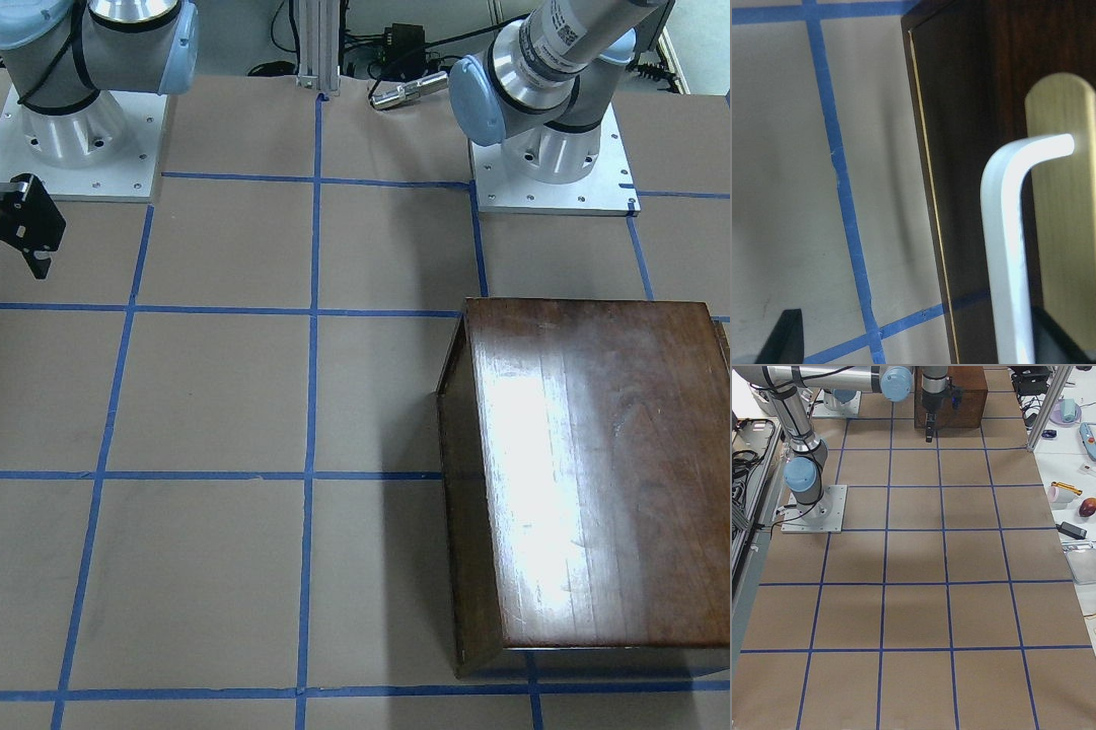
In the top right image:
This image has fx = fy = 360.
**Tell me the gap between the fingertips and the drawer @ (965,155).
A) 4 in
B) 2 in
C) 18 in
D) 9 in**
A) 4 in

